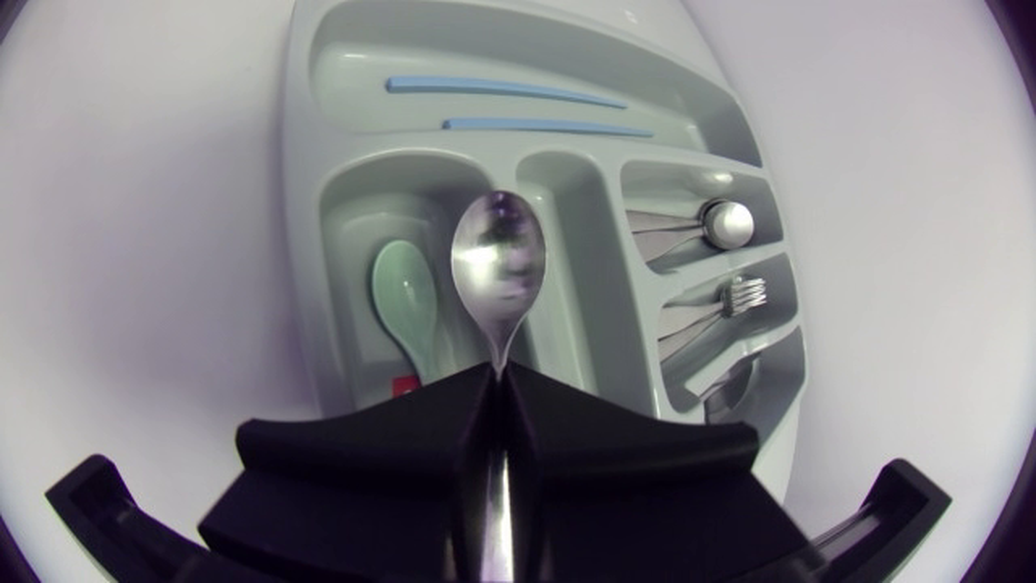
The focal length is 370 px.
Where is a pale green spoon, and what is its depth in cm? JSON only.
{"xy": [407, 300], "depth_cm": 13.4}
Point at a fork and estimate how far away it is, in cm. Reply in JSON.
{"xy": [743, 295], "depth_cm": 26.3}
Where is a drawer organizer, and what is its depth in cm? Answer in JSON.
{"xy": [309, 162], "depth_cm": 9.6}
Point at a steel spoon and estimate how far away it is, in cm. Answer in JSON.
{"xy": [499, 261], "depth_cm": 10.2}
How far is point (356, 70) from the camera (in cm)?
14.1
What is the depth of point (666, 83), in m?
0.233
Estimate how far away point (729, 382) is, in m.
0.246
